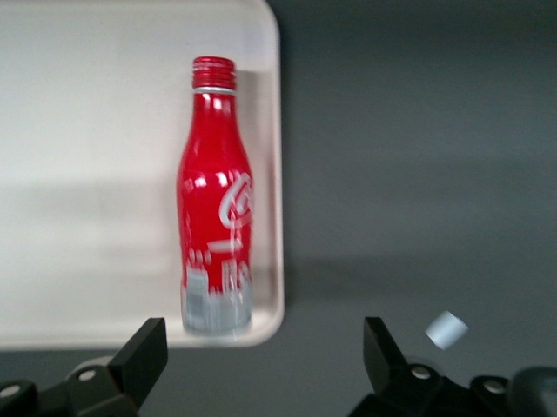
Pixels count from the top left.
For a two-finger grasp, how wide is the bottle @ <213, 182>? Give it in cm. 5.1 cm
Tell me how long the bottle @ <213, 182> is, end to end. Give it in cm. 18.7 cm
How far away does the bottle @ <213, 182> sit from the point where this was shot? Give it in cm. 21.7 cm
